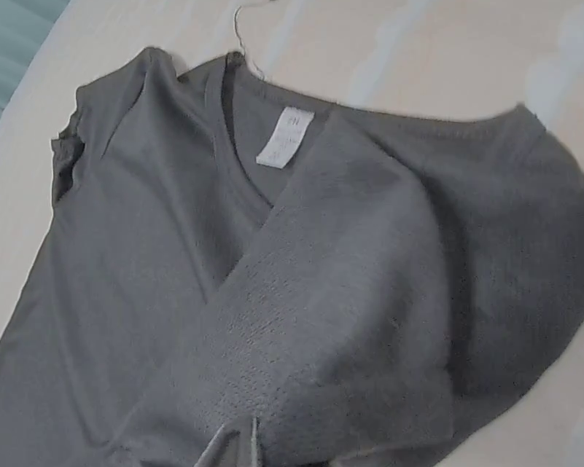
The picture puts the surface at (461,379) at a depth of 10 cm.
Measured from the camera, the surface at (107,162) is 29 cm away.
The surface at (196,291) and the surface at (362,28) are 16 cm apart.
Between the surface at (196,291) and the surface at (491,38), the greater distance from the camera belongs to the surface at (196,291).
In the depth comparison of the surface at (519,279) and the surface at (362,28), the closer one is the surface at (519,279).
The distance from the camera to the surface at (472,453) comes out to 10 cm.
